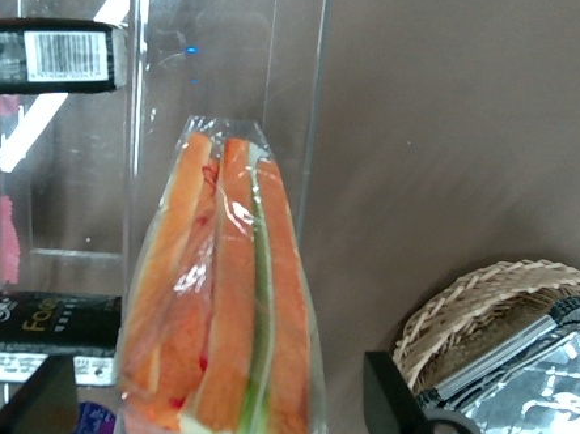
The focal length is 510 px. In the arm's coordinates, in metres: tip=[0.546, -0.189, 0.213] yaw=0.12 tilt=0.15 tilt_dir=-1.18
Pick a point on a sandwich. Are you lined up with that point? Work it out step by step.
Sandwich: at (225, 303)
Going straight down, the gripper lands at: (224, 358)
Error right in the picture ≈ 0.002 m
Error up in the picture ≈ 0.023 m
Picture right, in the arm's axes = (cos(yaw), sin(yaw)) = (cos(0.12), sin(0.12)) = (0.993, 0.120)
Picture up, in the arm's axes = (-sin(yaw), cos(yaw)) = (-0.120, 0.993)
Move = error right × picture right + error up × picture up = 0.002 × (0.993, 0.120) + 0.023 × (-0.120, 0.993) = (-0.001, 0.023) m
Goal = tip + move = (0.546, -0.189) + (-0.001, 0.023) = (0.545, -0.166) m
Distance to move = √((-0.001)² + 0.023²) = 0.023 m
Lined up (within 0.02 m)? 0.023 ≥ 0.02, so no
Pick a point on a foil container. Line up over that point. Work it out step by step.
Foil container: at (551, 373)
Going straight down, the gripper lands at: (224, 358)
Error right in the picture ≈ 0.225 m
Error up in the picture ≈ -0.139 m
Picture right, in the arm's axes = (cos(yaw), sin(yaw)) = (cos(0.12), sin(0.12)) = (0.993, 0.120)
Picture up, in the arm's axes = (-sin(yaw), cos(yaw)) = (-0.120, 0.993)
Move = error right × picture right + error up × picture up = 0.225 × (0.993, 0.120) + (-0.139) × (-0.120, 0.993) = (0.240, -0.111) m
Goal = tip + move = (0.546, -0.189) + (0.240, -0.111) = (0.786, -0.300) m
Distance to move = √(0.240² + (-0.111)²) = 0.264 m
Lined up already (within 0.02 m)? 0.264 ≥ 0.02, so no
